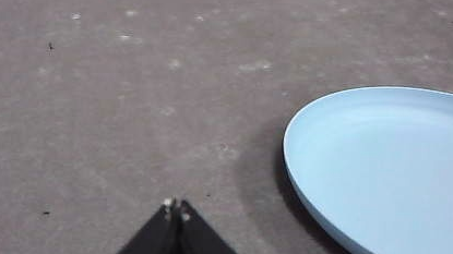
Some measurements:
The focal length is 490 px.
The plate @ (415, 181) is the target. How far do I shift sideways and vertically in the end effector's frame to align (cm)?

right 15.5 centimetres, down 8.1 centimetres

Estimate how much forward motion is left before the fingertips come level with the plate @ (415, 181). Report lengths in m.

around 0.174 metres

